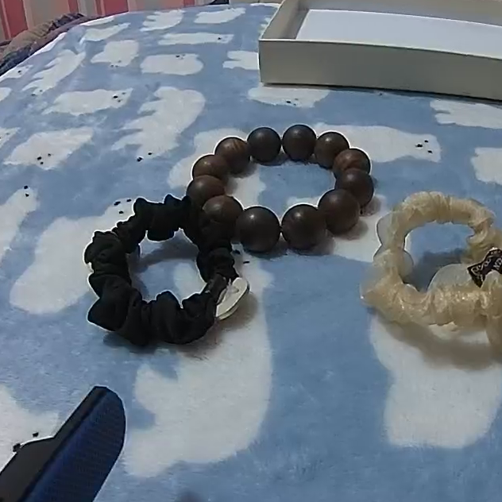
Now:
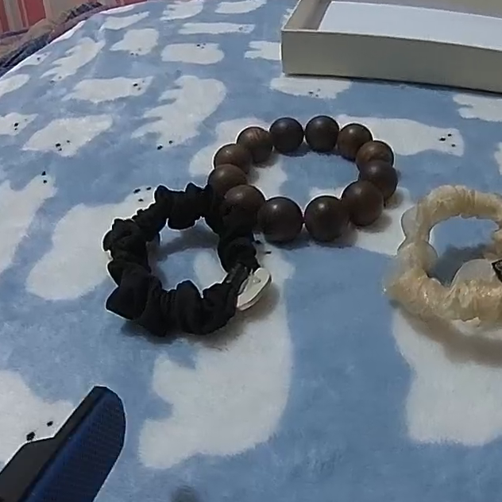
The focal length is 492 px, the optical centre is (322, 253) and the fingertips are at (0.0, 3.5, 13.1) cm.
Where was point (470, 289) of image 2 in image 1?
[445, 294]
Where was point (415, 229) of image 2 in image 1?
[391, 236]
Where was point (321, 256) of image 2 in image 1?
[299, 265]
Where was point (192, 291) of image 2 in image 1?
[172, 301]
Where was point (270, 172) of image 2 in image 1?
[248, 182]
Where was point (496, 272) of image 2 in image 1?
[472, 277]
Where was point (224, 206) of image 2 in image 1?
[203, 217]
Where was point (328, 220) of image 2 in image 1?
[305, 229]
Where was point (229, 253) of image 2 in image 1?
[208, 264]
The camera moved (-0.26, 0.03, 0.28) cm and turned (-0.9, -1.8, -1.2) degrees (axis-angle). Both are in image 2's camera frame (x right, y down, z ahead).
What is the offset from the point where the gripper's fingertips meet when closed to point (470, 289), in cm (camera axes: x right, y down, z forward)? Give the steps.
Match in image 1: (445, 294)
Lens distortion: small
Without the rotation = (445, 294) rotated by (0.9, 1.8, 1.2) degrees = (461, 289)
Disparity in x = 461 - 470 = -9 px, too small to triangulate
Depth: about 15.6 cm
Right of the camera: about 4.9 cm
Down from the camera: about 1.2 cm
Offset = (right, down, depth) - fingertips = (4.9, 1.2, 15.6) - (0.0, 3.5, 13.1) = (4.9, -2.3, 2.5) cm
Is that point where the fingertips would close? no
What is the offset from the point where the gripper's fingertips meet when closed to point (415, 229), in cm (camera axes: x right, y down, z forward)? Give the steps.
Match in image 1: (391, 236)
Lens distortion: small
Without the rotation = (391, 236) rotated by (0.9, 1.8, 1.2) degrees = (407, 230)
Disparity in x = 407 - 415 = -8 px, too small to triangulate
Depth: about 18.3 cm
Right of the camera = (x - centre x) * depth / focal length = (415 - 322) * 18.3 / 492 = 3.5 cm
Down from the camera = (y - centre y) * depth / focal length = (229 - 253) * 18.3 / 492 = -0.9 cm
Offset = (right, down, depth) - fingertips = (3.5, -0.9, 18.3) - (0.0, 3.5, 13.1) = (3.5, -4.4, 5.2) cm
Is that point where the fingertips would close? no
